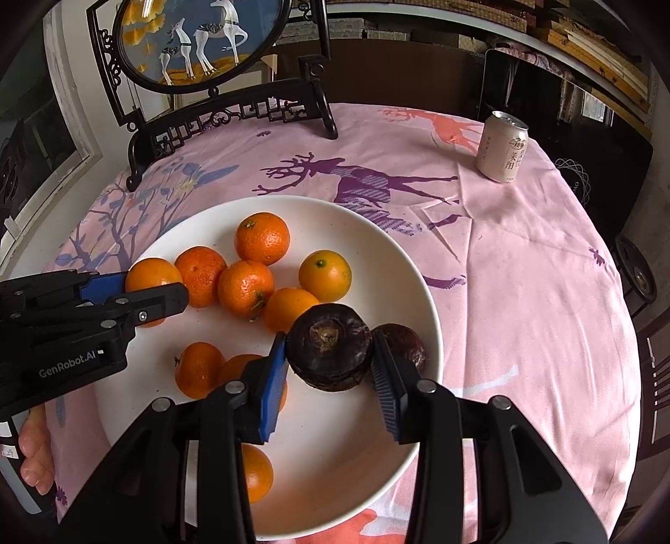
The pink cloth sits 19.1 centimetres from the camera.
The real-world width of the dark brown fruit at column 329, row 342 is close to 3.7 centimetres.
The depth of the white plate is 12.6 centimetres.
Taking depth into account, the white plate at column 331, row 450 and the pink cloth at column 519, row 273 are 21.2 centimetres apart.
